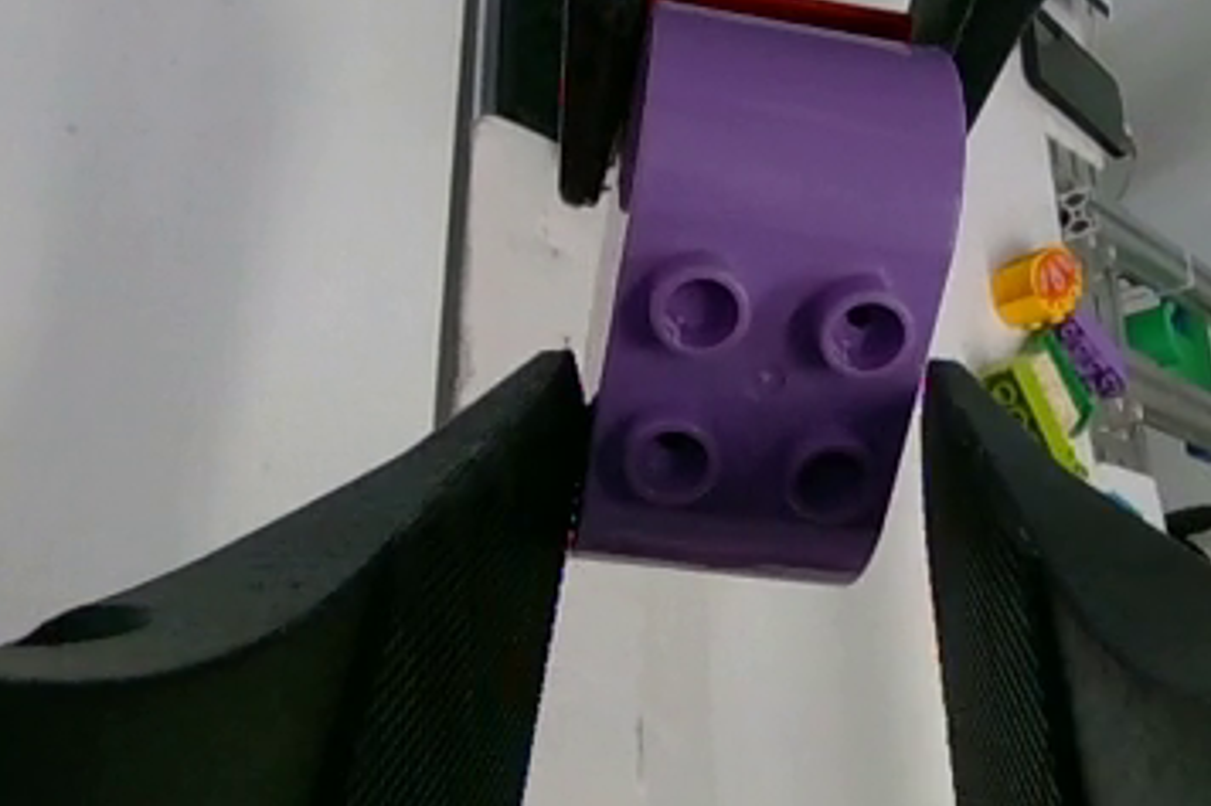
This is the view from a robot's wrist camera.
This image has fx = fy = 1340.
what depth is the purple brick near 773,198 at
12.3 centimetres.
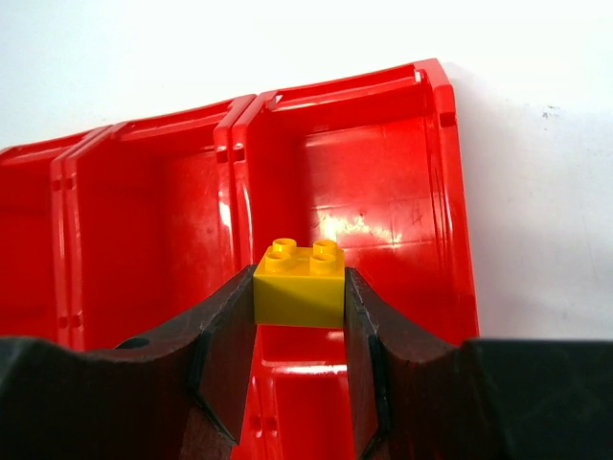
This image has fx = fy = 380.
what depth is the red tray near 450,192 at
17.3 centimetres.
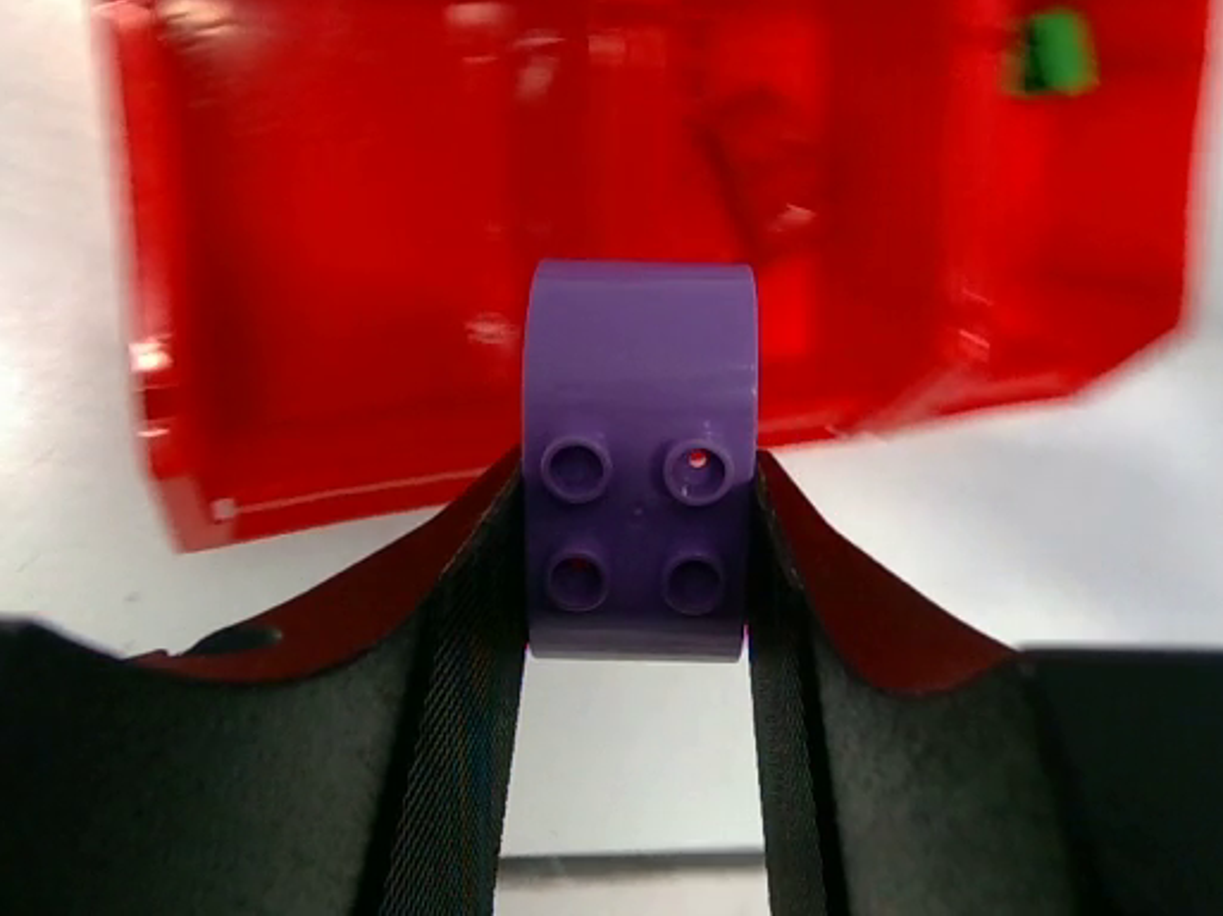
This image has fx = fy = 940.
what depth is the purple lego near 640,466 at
12.0 centimetres.
